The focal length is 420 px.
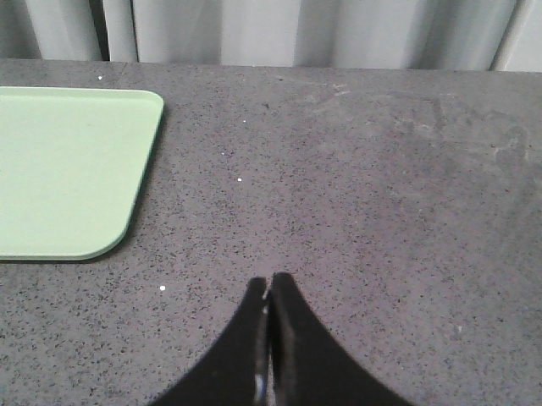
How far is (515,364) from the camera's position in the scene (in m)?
0.30

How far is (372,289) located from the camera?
1.113 ft

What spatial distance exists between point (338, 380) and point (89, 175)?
41.1cm

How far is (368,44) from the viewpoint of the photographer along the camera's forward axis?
0.62 meters

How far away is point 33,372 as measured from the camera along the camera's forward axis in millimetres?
282

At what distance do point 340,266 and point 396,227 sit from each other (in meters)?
0.08

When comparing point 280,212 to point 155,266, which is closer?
point 155,266

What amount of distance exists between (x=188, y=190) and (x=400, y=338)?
0.23 meters

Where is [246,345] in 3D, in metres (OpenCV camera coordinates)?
(-0.004, 0.028, 0.078)

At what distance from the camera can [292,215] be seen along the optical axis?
1.308 ft

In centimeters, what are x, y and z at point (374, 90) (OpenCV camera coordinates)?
(14.8, -14.4, 58.3)

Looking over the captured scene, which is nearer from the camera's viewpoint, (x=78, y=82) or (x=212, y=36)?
(x=78, y=82)

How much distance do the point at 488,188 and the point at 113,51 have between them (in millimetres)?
529

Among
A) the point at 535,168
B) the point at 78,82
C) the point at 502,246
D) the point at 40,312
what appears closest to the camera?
the point at 40,312

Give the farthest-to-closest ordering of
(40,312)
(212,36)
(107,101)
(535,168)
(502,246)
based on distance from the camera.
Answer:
(212,36), (107,101), (535,168), (502,246), (40,312)

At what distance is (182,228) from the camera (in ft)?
1.25

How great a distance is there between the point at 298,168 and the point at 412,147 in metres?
0.14

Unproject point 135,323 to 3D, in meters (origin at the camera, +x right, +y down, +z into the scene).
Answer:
(-0.098, 0.096, 0.310)

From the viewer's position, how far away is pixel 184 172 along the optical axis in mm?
439

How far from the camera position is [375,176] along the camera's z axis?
0.45 meters

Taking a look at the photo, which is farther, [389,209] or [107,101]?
[107,101]

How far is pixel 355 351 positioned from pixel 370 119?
313 mm

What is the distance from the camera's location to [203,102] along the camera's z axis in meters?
0.54
